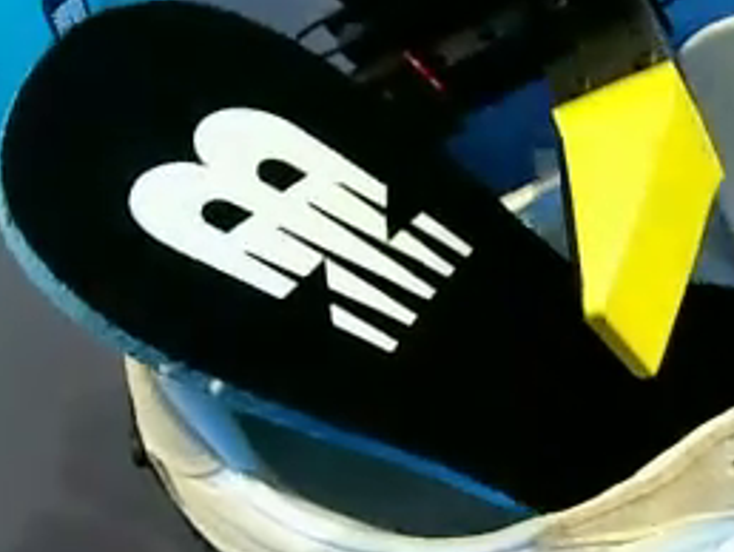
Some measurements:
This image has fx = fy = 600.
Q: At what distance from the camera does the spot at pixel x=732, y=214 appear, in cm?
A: About 12.4 cm from the camera.
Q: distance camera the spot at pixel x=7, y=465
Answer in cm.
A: 21.7 cm or so.
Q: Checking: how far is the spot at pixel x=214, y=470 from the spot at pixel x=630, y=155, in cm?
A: Roughly 9.2 cm.
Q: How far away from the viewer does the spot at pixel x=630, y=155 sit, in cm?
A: Its depth is about 8.4 cm.
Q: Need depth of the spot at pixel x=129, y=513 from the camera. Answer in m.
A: It's about 0.199 m away.
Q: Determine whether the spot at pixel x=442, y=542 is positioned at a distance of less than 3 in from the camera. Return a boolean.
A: false
